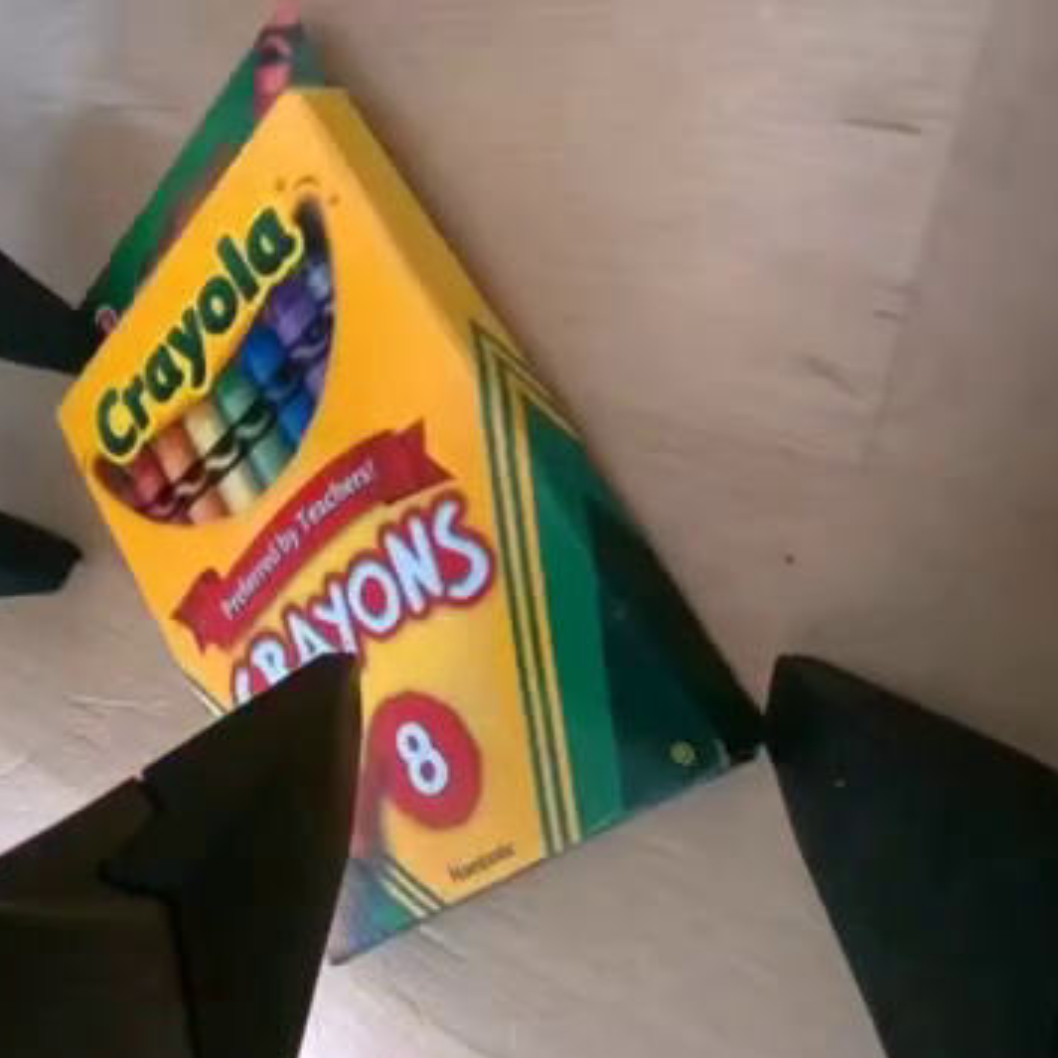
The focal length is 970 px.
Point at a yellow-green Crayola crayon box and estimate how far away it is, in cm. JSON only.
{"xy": [350, 490], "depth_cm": 12.3}
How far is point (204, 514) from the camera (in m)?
0.138
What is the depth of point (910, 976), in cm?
8.0
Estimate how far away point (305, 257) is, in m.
0.123
